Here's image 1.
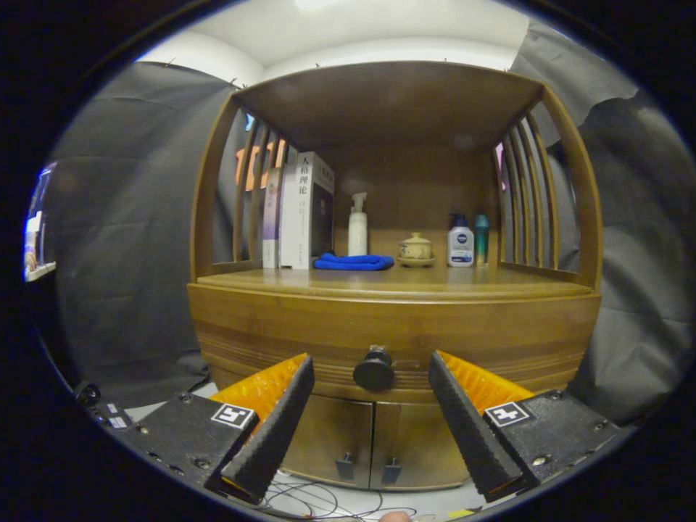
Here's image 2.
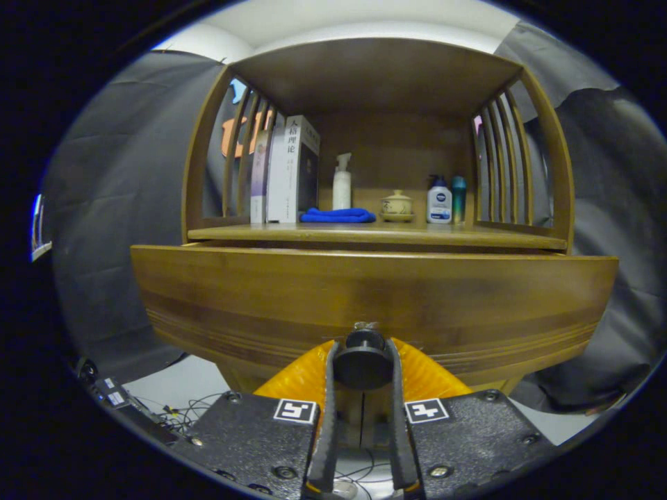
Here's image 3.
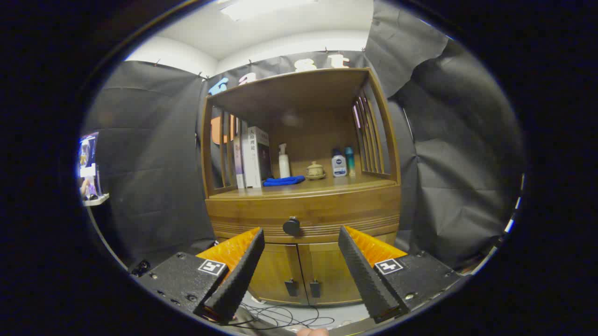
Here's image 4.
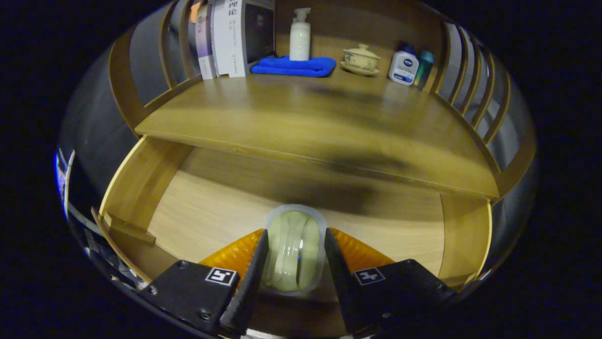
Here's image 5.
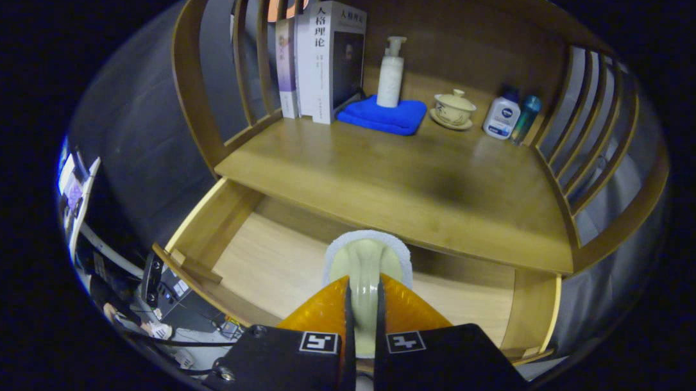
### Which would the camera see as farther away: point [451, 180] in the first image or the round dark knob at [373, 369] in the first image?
Point [451, 180] in the first image

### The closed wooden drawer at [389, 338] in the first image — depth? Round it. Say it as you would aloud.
Eight inches

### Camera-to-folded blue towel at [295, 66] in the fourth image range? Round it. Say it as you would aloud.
Nine inches

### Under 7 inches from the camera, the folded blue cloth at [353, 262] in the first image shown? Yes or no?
No

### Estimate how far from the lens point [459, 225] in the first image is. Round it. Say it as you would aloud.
Nineteen inches

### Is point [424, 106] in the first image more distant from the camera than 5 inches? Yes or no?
Yes

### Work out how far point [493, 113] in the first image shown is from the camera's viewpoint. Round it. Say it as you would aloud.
Twelve inches

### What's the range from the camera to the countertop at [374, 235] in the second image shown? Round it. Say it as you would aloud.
Nine inches

